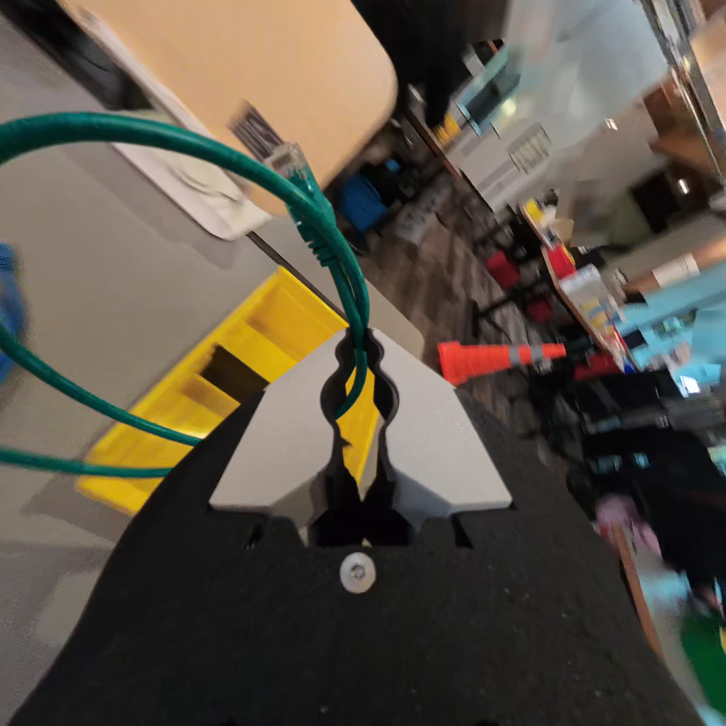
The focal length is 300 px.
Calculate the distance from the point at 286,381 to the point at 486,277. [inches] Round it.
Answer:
Roughly 173 inches.
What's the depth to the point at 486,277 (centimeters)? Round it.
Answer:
Roughly 400 centimeters.
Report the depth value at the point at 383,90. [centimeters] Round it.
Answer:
Roughly 37 centimeters.
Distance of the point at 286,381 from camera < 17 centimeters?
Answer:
Yes.
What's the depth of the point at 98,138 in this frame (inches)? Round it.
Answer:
Roughly 3 inches.
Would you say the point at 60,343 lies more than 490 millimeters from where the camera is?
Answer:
No.
